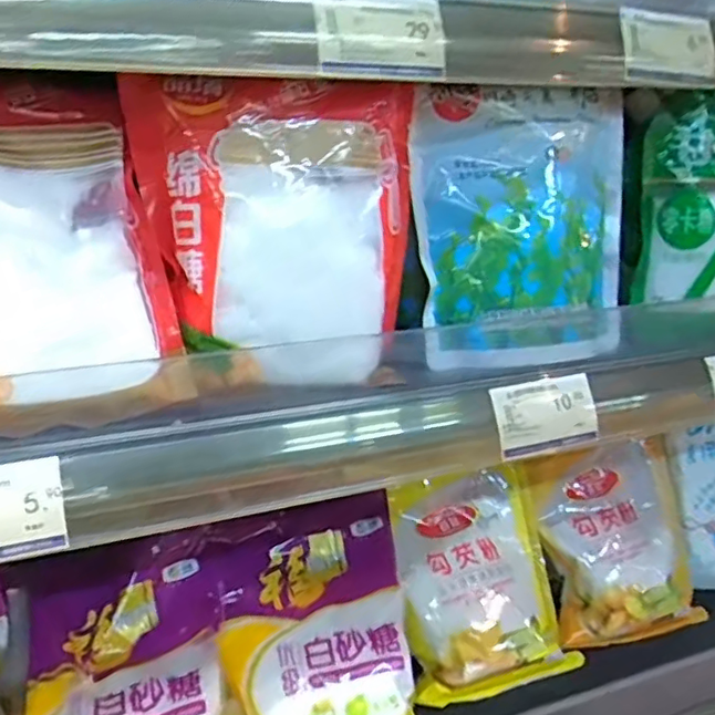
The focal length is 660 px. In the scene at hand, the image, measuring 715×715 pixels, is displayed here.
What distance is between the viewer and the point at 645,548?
55.8cm

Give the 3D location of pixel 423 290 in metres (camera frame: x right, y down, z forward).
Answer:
(0.040, -0.040, 0.396)

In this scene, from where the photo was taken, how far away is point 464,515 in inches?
21.24

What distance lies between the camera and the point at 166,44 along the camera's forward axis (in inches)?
12.20

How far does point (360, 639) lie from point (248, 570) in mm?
93

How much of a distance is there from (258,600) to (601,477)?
0.312m

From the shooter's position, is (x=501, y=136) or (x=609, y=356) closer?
(x=501, y=136)

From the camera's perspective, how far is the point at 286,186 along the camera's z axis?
0.334 m

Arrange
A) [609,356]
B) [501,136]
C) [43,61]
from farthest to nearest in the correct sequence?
[609,356] → [501,136] → [43,61]

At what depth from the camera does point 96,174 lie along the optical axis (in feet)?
1.057

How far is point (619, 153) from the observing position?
410mm

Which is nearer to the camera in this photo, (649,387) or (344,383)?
(344,383)

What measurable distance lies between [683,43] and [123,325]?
35.3 cm

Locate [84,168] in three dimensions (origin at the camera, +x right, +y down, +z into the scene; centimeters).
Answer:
(-13.3, -9.2, 32.1)

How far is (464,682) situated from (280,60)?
0.428m

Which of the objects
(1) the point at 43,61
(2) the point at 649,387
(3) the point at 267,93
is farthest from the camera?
(2) the point at 649,387

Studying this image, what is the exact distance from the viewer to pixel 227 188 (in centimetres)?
32.3

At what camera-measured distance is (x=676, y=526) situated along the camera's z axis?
0.599m

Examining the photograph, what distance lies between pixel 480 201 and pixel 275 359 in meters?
0.151

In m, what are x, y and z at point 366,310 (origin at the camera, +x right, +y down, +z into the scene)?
(0.005, -0.025, 0.355)

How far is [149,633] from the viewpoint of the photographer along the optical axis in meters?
0.441

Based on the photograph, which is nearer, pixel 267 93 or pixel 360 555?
pixel 267 93

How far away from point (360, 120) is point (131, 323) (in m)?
0.153
